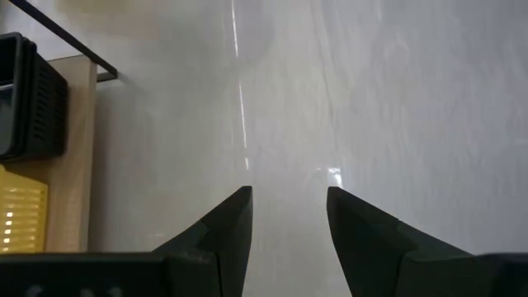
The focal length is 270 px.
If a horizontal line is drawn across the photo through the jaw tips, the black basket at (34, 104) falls above it.
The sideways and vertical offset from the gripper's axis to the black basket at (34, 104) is 22.2 centimeters to the left and 1.3 centimeters up.
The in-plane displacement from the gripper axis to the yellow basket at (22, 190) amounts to 23.3 centimeters to the left and 6.1 centimeters down.
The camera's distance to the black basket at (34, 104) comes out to 24.1 centimeters.
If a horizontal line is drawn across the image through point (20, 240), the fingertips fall above it.
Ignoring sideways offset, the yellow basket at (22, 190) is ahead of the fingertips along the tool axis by 11.7 centimeters.
